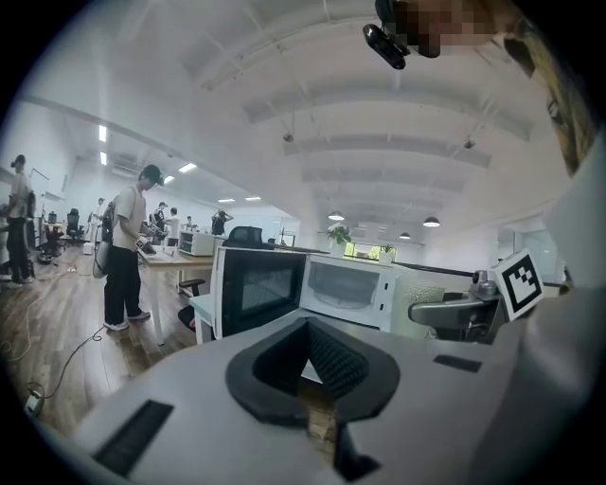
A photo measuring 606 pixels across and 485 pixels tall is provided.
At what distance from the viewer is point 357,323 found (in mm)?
497

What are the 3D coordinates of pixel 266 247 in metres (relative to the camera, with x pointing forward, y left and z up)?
(1.241, 0.338, -0.031)

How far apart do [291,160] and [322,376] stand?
459.6cm

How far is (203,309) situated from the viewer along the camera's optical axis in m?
0.444

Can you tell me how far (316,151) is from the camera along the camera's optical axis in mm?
3260

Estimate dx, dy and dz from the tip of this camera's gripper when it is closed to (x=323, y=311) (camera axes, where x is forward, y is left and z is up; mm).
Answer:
(443, -69, -222)

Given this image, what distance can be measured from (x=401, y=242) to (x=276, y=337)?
238.36 inches

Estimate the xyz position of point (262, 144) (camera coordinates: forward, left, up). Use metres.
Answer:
(2.920, 0.996, 2.374)

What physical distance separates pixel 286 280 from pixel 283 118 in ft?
10.154

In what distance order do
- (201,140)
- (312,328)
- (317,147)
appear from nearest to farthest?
1. (312,328)
2. (201,140)
3. (317,147)

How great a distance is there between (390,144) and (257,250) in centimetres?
377.4

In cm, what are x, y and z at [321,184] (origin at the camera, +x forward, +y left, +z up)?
(457.8, -56.3, 202.2)

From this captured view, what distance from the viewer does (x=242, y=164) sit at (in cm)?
267.1

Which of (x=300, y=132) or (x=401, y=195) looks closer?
(x=300, y=132)

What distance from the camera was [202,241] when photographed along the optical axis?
1.367m

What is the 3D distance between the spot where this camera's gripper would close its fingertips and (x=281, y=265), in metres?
0.368

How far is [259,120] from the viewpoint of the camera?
7.845 feet

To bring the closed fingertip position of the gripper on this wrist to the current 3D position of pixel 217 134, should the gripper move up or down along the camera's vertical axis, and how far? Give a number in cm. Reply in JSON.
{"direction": "up", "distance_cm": 203.2}

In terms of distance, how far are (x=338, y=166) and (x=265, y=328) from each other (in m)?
4.259

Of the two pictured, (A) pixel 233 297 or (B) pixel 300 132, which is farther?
(B) pixel 300 132

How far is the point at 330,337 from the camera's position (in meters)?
0.077

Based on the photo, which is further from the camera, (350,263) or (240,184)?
(240,184)

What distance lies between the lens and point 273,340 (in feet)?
0.247

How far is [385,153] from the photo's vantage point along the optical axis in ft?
9.285

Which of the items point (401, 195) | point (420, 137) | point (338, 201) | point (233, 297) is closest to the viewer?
point (233, 297)

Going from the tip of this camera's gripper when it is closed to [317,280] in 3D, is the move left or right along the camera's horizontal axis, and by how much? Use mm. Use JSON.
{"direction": "right", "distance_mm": 46}

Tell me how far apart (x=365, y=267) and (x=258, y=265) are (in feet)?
1.211
